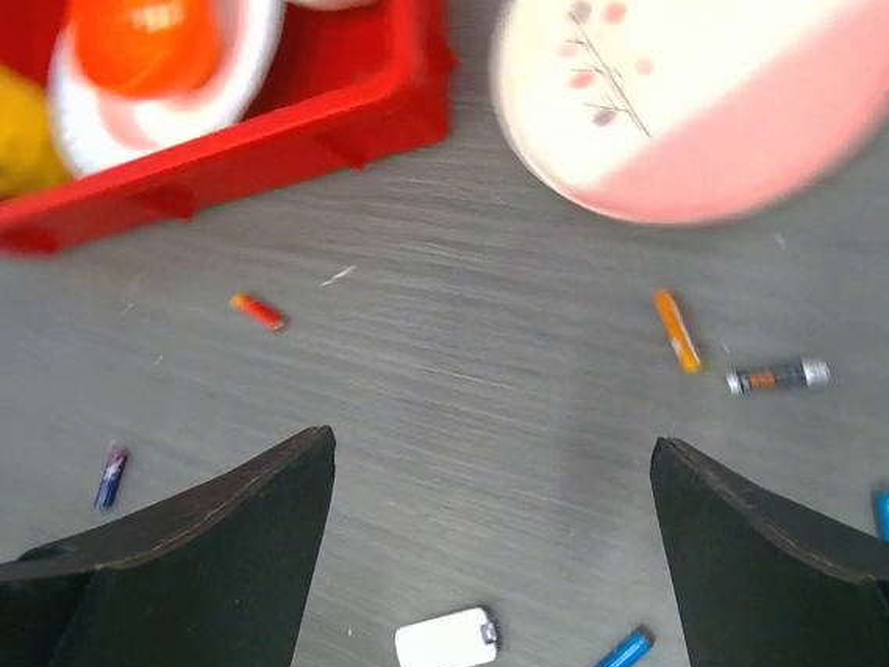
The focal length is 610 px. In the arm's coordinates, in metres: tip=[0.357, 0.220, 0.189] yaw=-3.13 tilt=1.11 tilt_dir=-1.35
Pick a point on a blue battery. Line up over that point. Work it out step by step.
Blue battery: at (636, 644)
Going straight down, the gripper lands at: (625, 472)
Offset right in the picture ≈ 0.003 m
Offset up in the picture ≈ -0.080 m
Picture right, in the arm's axes = (cos(yaw), sin(yaw)) = (cos(-3.13), sin(-3.13)) = (-1.000, -0.012)
Picture up, in the arm's axes = (-sin(yaw), cos(yaw)) = (0.012, -1.000)
Move = offset right · picture right + offset up · picture up = 0.003 · (-1.000, -0.012) + (-0.080) · (0.012, -1.000) = (-0.004, 0.080) m
New position = tip + move = (0.357, 0.220) + (-0.004, 0.080) = (0.353, 0.300) m
Length of the move = √((-0.004)² + 0.080²) = 0.080 m
Lined up to begin with (within 0.02 m)? 0.080 ≥ 0.02, so no
